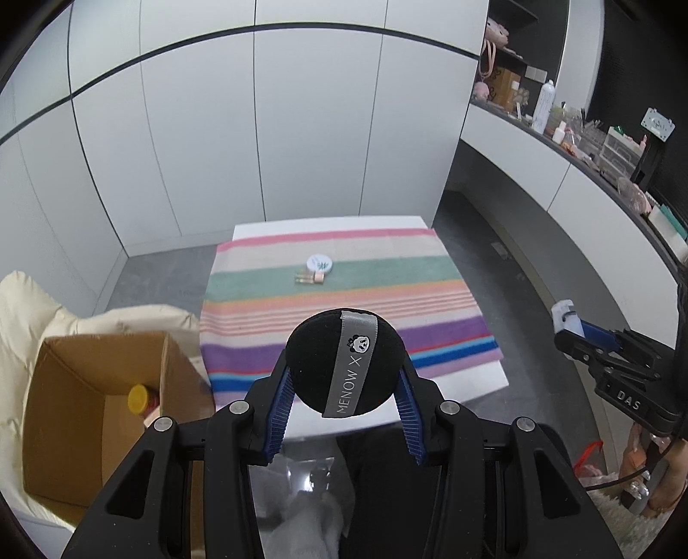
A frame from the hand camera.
(1) how far away is the surface at x=486, y=243 from the camera in this shot
Report lengths in centimetres. A rough figure will do.
Solution: 148
(2) how far away is the surface at x=412, y=147 from the camera in this shot
Report lengths in centimetres. A rough figure will do.
Solution: 104
(3) how far away is the surface at x=376, y=322 from the camera in this shot
Report lengths in centimetres. A rough figure will do.
Solution: 10
(4) how far away is the surface at x=496, y=282 from the camera in this shot
Report lengths in centimetres. A rough figure will do.
Solution: 127
(5) how far away is the surface at x=386, y=373 from the camera in this shot
Report lengths in centimetres. A rough figure will do.
Solution: 10
(6) how far away is the surface at x=119, y=267 from the camera in this shot
Report lengths in centimetres. A rough figure will do.
Solution: 110
